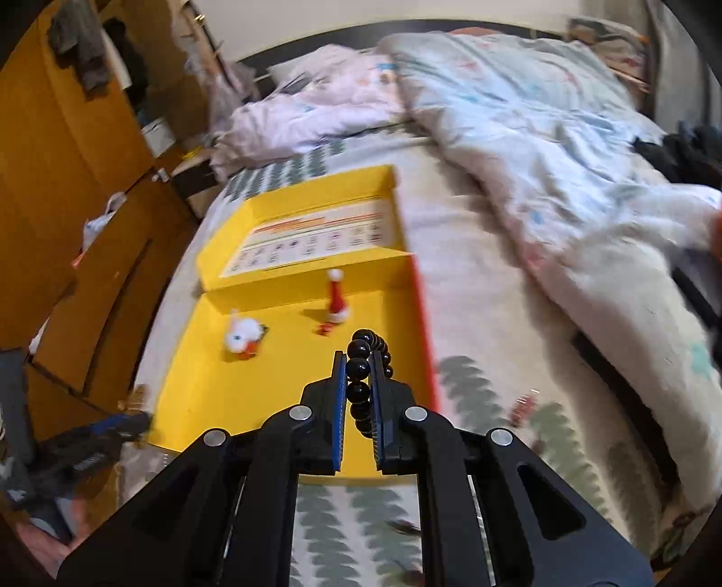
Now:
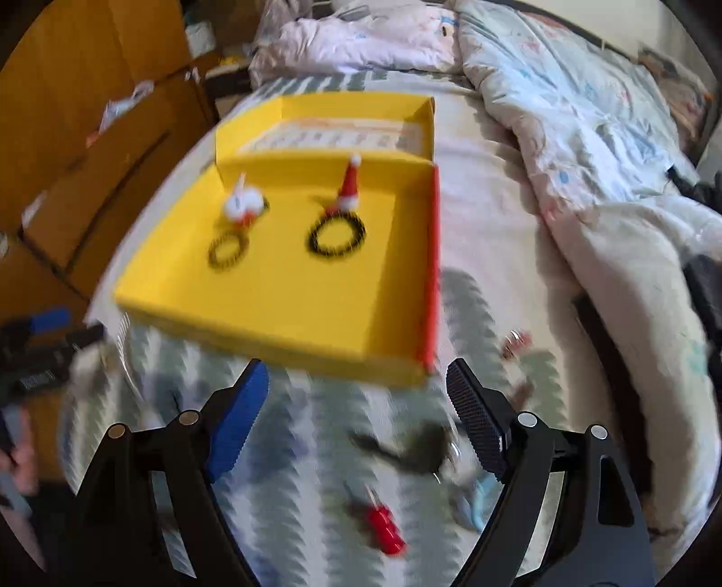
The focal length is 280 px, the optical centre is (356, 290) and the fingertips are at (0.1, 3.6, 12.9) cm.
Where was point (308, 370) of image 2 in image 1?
[346, 486]
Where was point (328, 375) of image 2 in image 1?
[365, 487]
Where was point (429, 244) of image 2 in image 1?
[421, 342]
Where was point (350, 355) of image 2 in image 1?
[375, 478]
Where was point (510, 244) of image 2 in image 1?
[499, 307]
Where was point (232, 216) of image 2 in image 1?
[234, 348]
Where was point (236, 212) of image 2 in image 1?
[237, 343]
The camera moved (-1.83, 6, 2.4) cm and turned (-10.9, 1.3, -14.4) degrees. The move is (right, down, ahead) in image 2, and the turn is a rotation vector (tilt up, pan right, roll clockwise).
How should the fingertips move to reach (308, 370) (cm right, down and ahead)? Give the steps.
In image 1: (346, 486)
Lens distortion: too large to triangulate
Depth by eye ≈ 21.4 cm
Right of the camera ≈ -3.8 cm
Down from the camera ≈ 6.4 cm
From the fingertips = (right, down, depth) - fingertips = (-3.8, 6.4, 21.4) - (0.1, 3.6, 12.9) = (-3.9, 2.8, 8.5) cm
If I closed now, would that point be between the fingertips? no
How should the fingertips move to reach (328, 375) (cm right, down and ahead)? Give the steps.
In image 1: (365, 487)
Lens distortion: too large to triangulate
Depth by eye ≈ 21.5 cm
Right of the camera ≈ -2.2 cm
Down from the camera ≈ 6.8 cm
From the fingertips = (right, down, depth) - fingertips = (-2.2, 6.8, 21.5) - (0.1, 3.6, 12.9) = (-2.3, 3.2, 8.6) cm
If I closed now, would that point be between the fingertips? no
